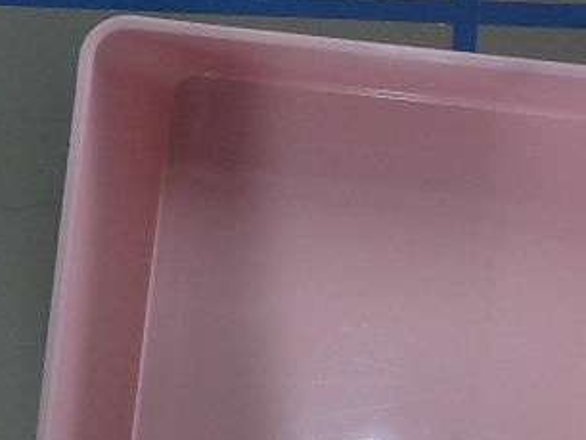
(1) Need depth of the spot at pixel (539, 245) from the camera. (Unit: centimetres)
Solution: 37.4 cm
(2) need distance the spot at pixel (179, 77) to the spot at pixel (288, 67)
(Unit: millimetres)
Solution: 64 mm
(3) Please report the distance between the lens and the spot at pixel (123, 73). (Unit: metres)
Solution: 0.307 m
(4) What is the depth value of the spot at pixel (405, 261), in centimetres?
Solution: 37.7 cm
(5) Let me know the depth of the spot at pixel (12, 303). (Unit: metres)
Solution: 0.391 m
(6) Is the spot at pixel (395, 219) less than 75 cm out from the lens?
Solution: yes
